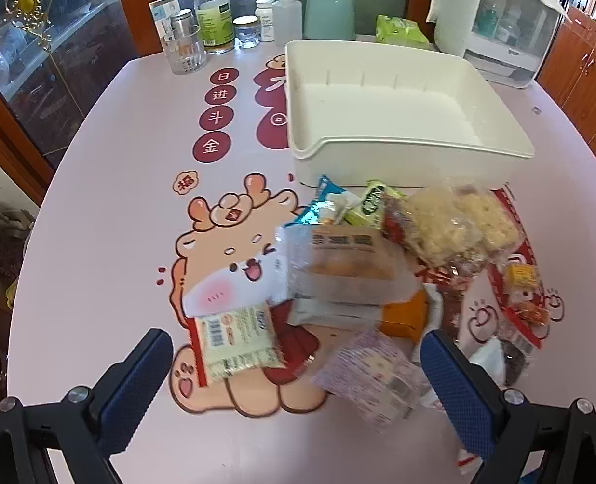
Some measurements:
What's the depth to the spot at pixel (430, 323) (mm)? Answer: Looks like 254 mm.
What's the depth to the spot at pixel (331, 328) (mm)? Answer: Looks like 275 mm.
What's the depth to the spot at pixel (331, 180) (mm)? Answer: Looks like 333 mm.
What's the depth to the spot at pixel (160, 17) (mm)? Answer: Looks like 473 mm.
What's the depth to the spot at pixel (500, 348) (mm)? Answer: Looks like 215 mm.
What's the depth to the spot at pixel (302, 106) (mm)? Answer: Looks like 424 mm.
